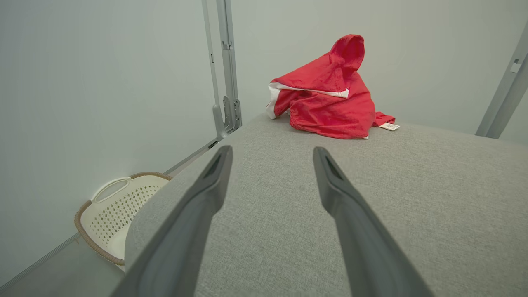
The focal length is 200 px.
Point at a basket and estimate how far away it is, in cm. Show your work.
Position in the image: (105, 215)
Edges: (95, 251), (134, 174)
Span in pixels = sqrt((134 - 95)^2 + (251 - 174)^2) = 86 px
Real span: about 24.5 cm
Distance from the camera = focal length * real span / span in pixels = 200 * 24.5 / 86 = 57.0 cm
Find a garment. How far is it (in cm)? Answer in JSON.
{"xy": [323, 93], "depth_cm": 40.1}
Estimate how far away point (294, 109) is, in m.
0.42
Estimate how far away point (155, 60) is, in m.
0.64
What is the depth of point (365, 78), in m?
0.73
